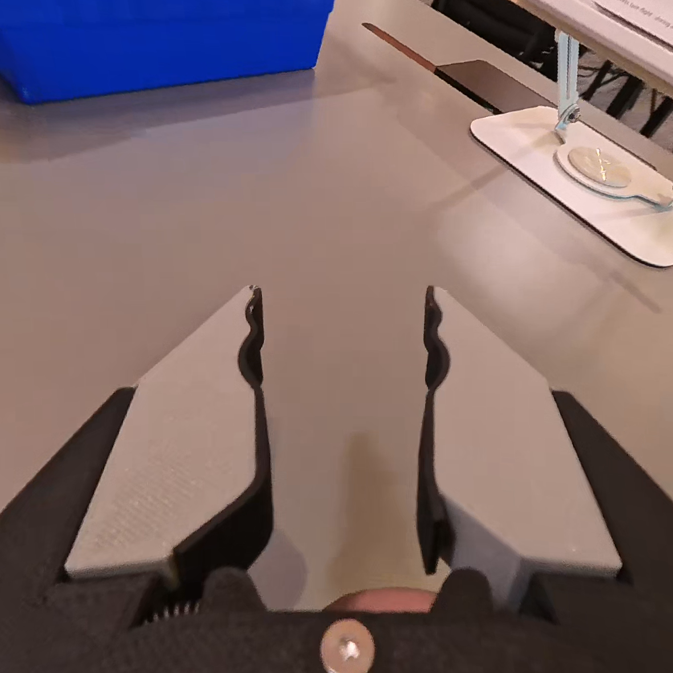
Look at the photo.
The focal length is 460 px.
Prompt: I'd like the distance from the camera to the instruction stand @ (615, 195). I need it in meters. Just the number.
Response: 0.413

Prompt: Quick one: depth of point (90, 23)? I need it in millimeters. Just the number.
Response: 305

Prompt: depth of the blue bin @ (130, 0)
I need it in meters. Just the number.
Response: 0.308

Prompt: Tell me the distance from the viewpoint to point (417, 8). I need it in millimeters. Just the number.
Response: 656

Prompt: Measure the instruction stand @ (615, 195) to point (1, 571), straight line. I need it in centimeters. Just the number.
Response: 49.0

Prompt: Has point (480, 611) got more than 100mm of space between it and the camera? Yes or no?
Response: no

